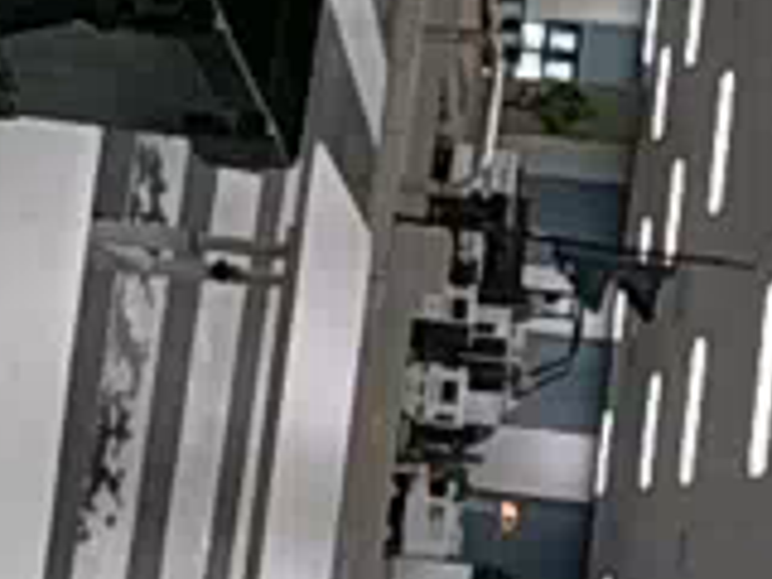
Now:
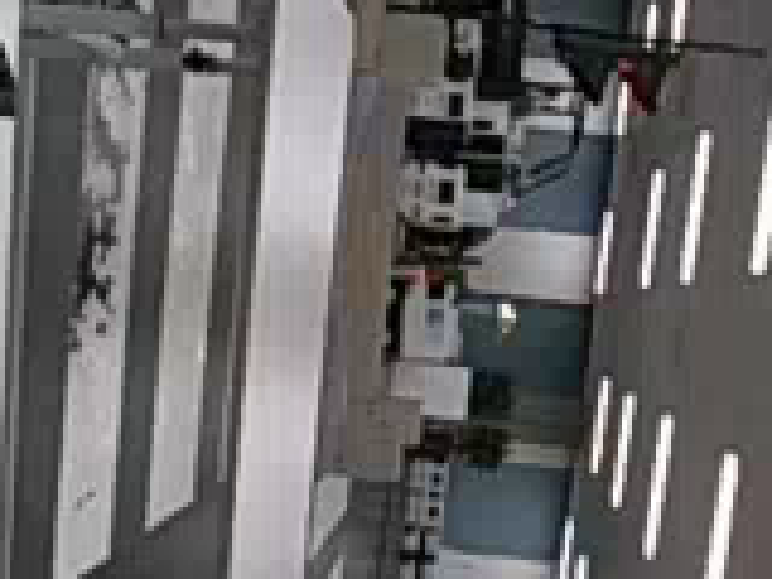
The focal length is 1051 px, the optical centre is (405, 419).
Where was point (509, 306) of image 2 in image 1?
[510, 503]
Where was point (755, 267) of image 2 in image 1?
[753, 470]
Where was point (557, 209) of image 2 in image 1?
[557, 409]
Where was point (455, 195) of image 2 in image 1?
[458, 394]
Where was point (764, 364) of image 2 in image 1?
[767, 566]
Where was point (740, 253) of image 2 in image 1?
[738, 455]
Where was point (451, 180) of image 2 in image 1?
[453, 380]
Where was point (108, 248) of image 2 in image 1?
[122, 442]
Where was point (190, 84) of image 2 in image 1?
[209, 292]
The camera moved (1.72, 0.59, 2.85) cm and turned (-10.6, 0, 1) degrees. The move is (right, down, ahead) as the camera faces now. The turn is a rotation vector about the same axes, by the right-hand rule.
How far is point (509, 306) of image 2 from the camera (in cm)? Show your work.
In image 1: (510, 503)
Lens distortion: small
Without the rotation = (510, 503) rotated by (10.6, 0, -1) degrees = (510, 306)
Disparity in x = 510 - 509 = 1 px, too small to triangulate
Estimated depth ~ 1225.8 cm
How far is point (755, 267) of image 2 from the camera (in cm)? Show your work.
In image 1: (753, 470)
Lens distortion: small
Without the rotation = (753, 470) rotated by (10.6, 0, -1) degrees = (755, 268)
Disparity in y = 268 - 267 = 1 px, too small to triangulate
Estimated depth ~ 675.3 cm
